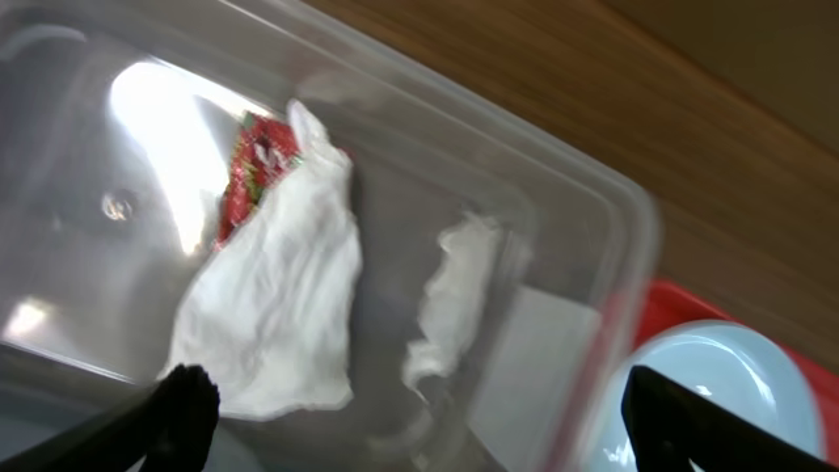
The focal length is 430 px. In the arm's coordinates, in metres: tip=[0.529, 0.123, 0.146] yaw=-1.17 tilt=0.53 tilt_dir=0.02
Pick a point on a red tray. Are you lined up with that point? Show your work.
Red tray: at (674, 308)
Where the gripper would land: (362, 304)
Offset right in the picture ≈ 0.206 m
Offset up in the picture ≈ -0.007 m
Picture right, in the arm's axes = (cos(yaw), sin(yaw)) = (cos(-1.17), sin(-1.17)) = (0.390, -0.921)
Picture up, in the arm's axes = (-sin(yaw), cos(yaw)) = (0.921, 0.390)
Move = offset right * picture right + offset up * picture up = 0.206 * (0.390, -0.921) + (-0.007) * (0.921, 0.390) = (0.074, -0.192) m
Goal = tip + move = (0.529, 0.123) + (0.074, -0.192) = (0.603, -0.069) m
Distance to move = sqrt(0.074^2 + (-0.192)^2) = 0.206 m
Lined up (within 0.02 m)? 0.206 >= 0.02, so no
